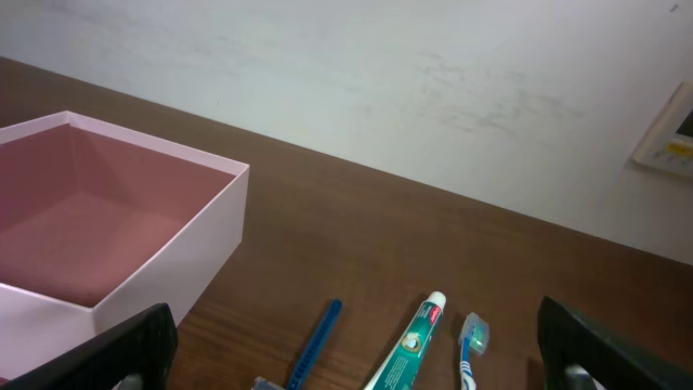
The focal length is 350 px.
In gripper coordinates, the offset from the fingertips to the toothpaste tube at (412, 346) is 5.6 cm right, 16.3 cm down and 14.0 cm forward.
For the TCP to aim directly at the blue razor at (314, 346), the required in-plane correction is 2.4 cm left and 15.4 cm down.
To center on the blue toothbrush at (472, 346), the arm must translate right.
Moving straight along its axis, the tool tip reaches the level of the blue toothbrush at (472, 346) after 16.0 cm.
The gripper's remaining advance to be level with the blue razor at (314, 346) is 13.1 cm.
